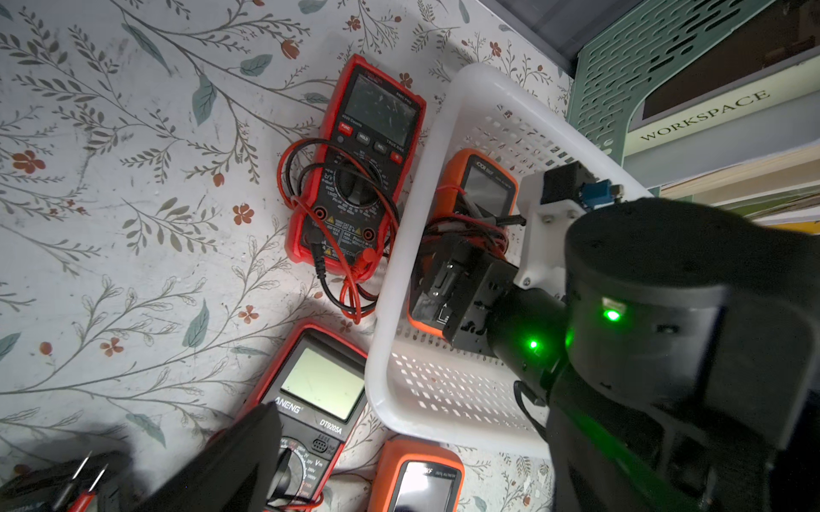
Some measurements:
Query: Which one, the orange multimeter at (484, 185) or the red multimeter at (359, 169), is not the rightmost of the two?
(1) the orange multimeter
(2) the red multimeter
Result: (2) the red multimeter
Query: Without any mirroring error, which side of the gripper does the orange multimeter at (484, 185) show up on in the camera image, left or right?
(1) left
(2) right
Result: (2) right
